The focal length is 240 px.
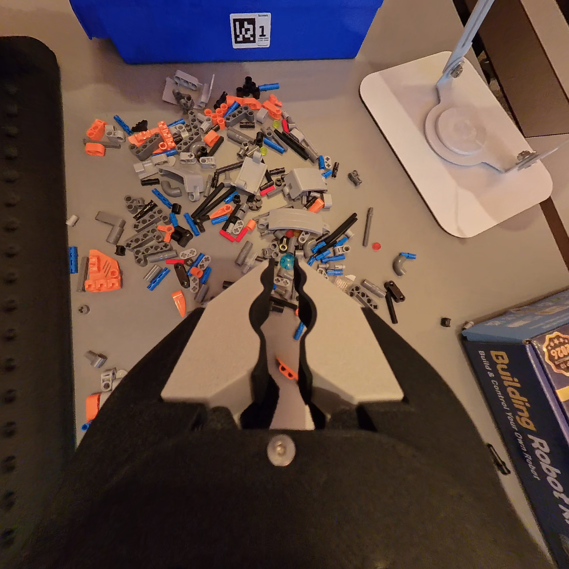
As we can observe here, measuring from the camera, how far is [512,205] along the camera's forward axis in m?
0.27

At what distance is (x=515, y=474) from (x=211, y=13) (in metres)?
0.51

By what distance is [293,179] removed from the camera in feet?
0.76

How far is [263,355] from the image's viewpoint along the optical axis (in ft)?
0.25

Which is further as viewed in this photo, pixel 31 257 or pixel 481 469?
pixel 31 257

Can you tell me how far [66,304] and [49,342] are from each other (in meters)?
0.03

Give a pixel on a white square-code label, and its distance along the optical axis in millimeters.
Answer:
(250, 29), 244 millimeters

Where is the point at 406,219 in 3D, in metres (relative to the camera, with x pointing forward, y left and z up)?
(0.259, -0.131, 0.071)

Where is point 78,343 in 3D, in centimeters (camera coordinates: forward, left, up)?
(19.9, 17.0, -4.8)

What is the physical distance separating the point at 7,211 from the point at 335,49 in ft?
1.20

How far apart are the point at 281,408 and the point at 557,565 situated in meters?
0.26

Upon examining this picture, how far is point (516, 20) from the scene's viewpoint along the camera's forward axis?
1.127 ft

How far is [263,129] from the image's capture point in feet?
0.83

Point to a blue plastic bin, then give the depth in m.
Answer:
(183, 35), 0.238 m

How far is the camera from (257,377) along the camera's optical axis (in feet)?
0.23

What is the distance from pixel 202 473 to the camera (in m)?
0.05

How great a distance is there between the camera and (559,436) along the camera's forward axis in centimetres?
17.2

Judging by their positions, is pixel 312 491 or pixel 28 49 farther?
pixel 28 49
